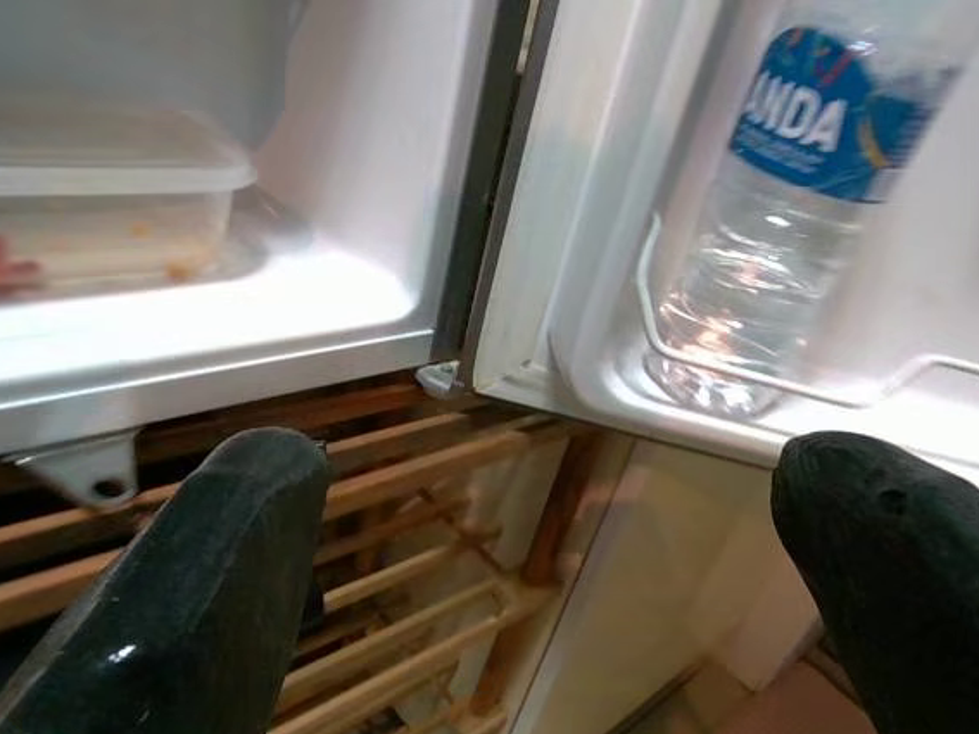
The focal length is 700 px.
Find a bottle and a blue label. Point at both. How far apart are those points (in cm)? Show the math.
Bottle: pixel (857, 73), depth ≈ 21.8 cm
Blue label: pixel (819, 128), depth ≈ 22.9 cm
Gap in the image plane ≈ 1.5 cm
Depth gap = 22.9 - 21.8 = 1.1 cm
Total distance = √(gap in the image plane² + depth gap²) = √(1.5² + 1.1²) = 1.9 cm
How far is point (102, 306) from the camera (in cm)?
31.3
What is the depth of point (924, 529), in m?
0.070
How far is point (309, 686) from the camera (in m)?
0.436
